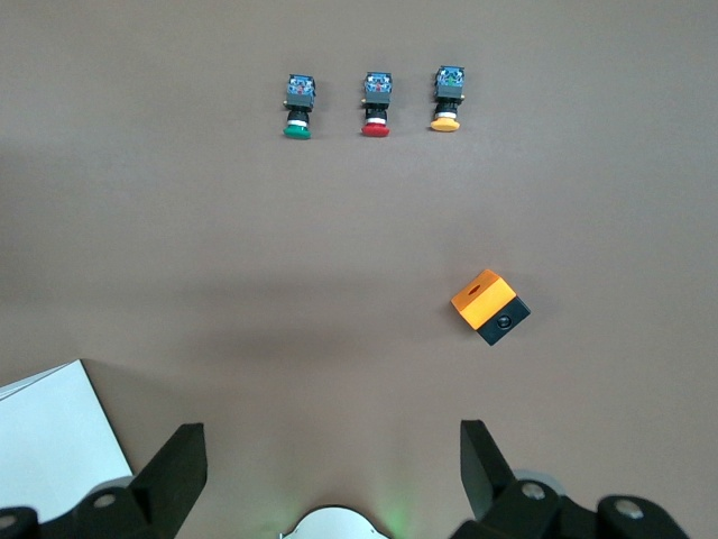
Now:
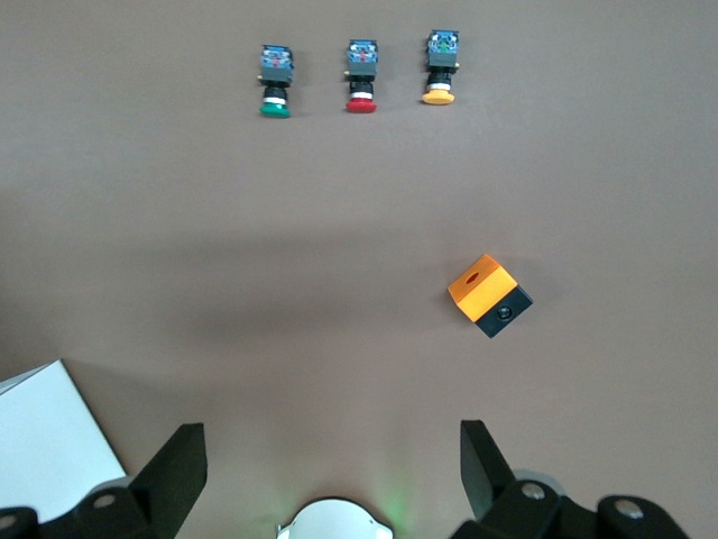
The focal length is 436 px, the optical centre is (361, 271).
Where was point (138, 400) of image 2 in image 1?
[151, 401]
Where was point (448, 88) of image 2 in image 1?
[454, 116]
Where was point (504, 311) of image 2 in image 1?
[503, 320]
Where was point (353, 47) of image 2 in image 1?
[370, 79]
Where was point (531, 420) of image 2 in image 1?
[529, 431]
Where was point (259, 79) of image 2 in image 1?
[285, 104]
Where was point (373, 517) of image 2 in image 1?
[373, 526]
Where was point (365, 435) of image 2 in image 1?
[368, 442]
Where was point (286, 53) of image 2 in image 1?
[310, 82]
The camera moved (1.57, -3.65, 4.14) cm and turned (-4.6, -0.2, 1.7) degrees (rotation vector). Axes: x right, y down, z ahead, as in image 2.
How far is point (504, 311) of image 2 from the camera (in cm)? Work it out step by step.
Same point in image 1: (503, 320)
Lens distortion: small
Corrected for the turn = (503, 320) rotated by (4.6, 0.2, -1.7) degrees = (505, 281)
Shift in y = 281 - 311 = -30 px
Pixels from centre = 281 - 271 = 10 px
Depth = (focal length * move down - pixels from centre * move ahead) / shift = (436 * (-3.65) - 10 * 4.14) / (-30) = (-1591.4 - 41.4) / (-30) = -1632.8 / (-30) = 54.4 cm
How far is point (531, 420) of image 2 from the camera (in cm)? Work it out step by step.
Same point in image 1: (529, 431)
Lens distortion: small
Corrected for the turn = (529, 431) rotated by (4.6, 0.2, -1.7) degrees = (531, 388)
Shift in y = 388 - 420 = -32 px
Pixels from centre = 388 - 271 = 117 px
Depth = (focal length * move down - pixels from centre * move ahead) / shift = (436 * (-3.65) - 117 * 4.14) / (-32) = (-1591.4 - 484.38) / (-32) = -2075.78 / (-32) = 64.9 cm
